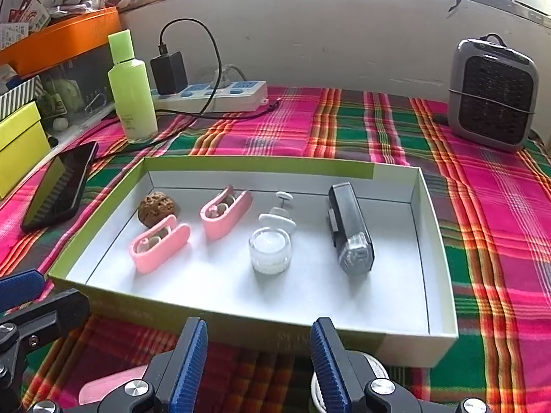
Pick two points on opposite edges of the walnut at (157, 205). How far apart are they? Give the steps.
Actual size ≈ 3.0 cm
Opposite edges: (138, 215), (172, 199)
Size in the image = √((172 - 138)² + (215 - 199)²) = 38 px
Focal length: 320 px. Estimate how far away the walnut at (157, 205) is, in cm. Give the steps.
Depth = focal length × actual size / size in the image = 320 × 3.0 / 38 = 25.3 cm
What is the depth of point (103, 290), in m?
0.164
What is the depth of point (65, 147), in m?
0.454
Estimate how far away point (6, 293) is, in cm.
13.3
